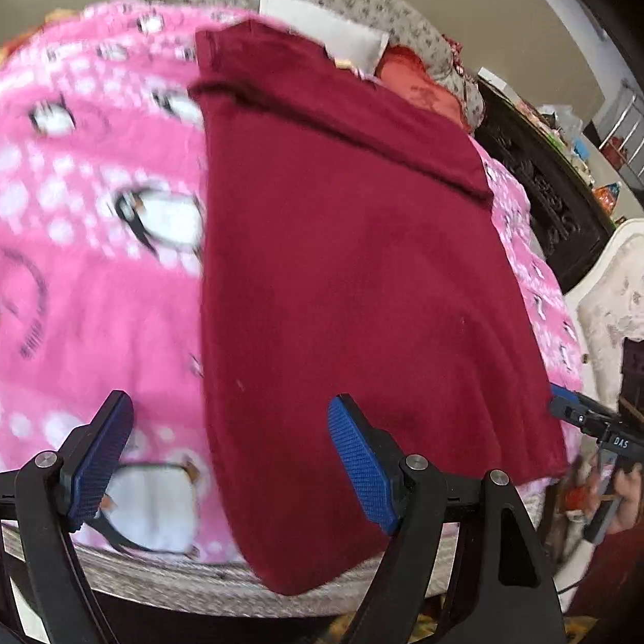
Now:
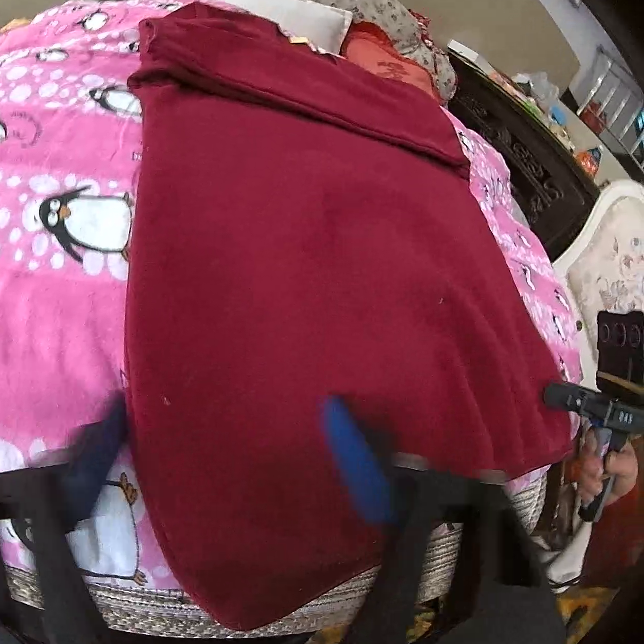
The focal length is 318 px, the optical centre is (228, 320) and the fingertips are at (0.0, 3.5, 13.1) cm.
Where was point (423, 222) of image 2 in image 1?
[448, 249]
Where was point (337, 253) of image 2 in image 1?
[375, 271]
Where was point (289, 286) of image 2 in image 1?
[336, 296]
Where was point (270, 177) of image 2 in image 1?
[320, 195]
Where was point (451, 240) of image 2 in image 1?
[472, 267]
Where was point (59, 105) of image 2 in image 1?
[125, 104]
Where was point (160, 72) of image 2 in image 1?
[219, 85]
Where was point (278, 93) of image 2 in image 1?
[325, 115]
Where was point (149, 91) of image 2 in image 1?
[210, 102]
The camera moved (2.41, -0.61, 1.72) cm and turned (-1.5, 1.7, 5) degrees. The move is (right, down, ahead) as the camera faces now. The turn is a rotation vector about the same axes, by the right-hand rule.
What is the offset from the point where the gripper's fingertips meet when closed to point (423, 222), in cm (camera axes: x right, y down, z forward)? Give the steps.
Same point in image 1: (448, 249)
Lens distortion: too large to triangulate
Depth ≈ 20.4 cm
Right of the camera ≈ 15.0 cm
Down from the camera ≈ -7.6 cm
Offset = (right, down, depth) − fingertips = (15.0, -7.6, 20.4) − (0.0, 3.5, 13.1) = (15.0, -11.1, 7.3) cm
Between the fingers? no
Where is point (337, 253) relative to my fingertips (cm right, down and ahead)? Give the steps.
Same point in image 1: (375, 271)
Lens distortion: too large to triangulate
Depth ≈ 16.7 cm
Right of the camera ≈ 6.0 cm
Down from the camera ≈ -3.7 cm
Offset = (right, down, depth) − fingertips = (6.0, -3.7, 16.7) − (0.0, 3.5, 13.1) = (6.0, -7.2, 3.6) cm
Between the fingers? no
